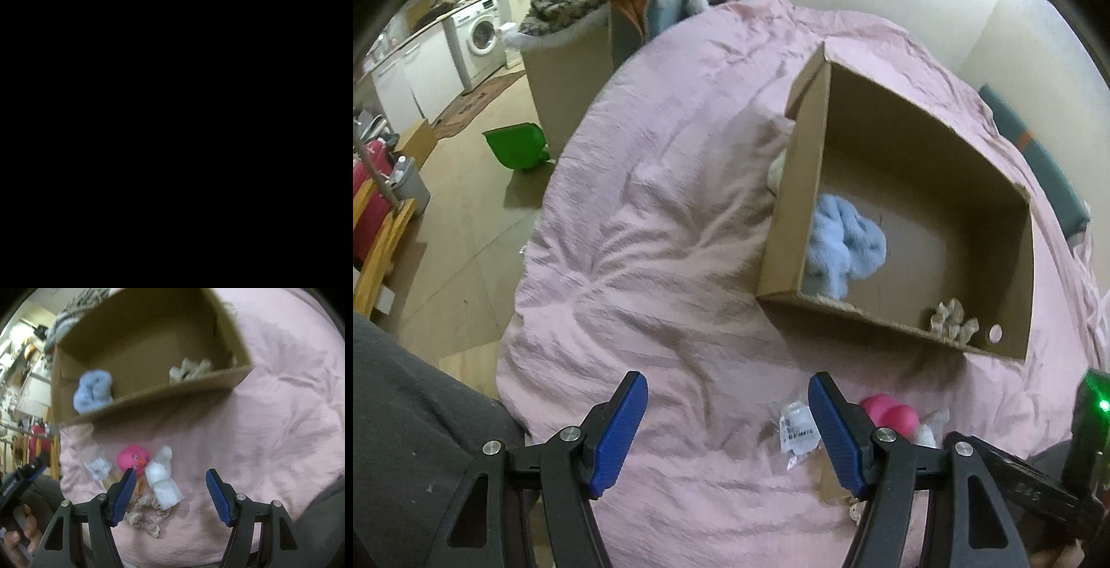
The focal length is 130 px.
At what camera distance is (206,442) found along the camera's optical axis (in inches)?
5.94

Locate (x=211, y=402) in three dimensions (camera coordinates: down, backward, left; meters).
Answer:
(-0.045, -0.162, -0.051)

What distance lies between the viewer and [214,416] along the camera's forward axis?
154 mm

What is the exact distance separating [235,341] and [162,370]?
13.1 cm

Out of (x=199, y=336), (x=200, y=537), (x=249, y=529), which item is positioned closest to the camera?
(x=249, y=529)

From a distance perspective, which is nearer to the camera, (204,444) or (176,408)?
(204,444)

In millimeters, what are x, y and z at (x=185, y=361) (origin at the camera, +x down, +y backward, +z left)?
(-106, -163, -20)

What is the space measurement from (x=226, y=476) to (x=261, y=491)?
0.153ft

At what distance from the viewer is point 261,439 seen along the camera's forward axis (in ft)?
0.398

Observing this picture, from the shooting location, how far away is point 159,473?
0.146 meters

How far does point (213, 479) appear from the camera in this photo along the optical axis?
96 millimetres

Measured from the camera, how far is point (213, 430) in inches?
5.89

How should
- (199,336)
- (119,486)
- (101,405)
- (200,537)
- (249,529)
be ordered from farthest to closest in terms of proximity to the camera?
(101,405), (199,336), (200,537), (119,486), (249,529)

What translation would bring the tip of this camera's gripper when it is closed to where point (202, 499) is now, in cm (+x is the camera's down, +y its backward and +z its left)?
(3.5, -0.8, -3.4)

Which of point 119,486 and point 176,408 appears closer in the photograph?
point 119,486

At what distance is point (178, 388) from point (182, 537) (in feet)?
0.519

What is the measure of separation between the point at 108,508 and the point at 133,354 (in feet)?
0.778

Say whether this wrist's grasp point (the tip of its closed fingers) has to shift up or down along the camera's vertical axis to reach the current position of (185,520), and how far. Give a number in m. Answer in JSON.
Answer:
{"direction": "down", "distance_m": 0.061}

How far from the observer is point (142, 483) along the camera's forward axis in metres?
0.173

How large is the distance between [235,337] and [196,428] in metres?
0.113

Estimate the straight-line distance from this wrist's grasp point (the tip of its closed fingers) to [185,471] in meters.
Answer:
0.031

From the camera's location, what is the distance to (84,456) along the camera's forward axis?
8.92 inches

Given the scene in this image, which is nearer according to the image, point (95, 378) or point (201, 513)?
point (201, 513)

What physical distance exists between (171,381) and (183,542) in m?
0.209

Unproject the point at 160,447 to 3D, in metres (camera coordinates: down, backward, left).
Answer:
(0.013, -0.178, 0.015)

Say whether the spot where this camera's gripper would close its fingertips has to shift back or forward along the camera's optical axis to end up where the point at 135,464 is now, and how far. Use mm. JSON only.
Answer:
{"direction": "forward", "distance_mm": 25}

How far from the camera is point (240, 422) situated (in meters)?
0.136
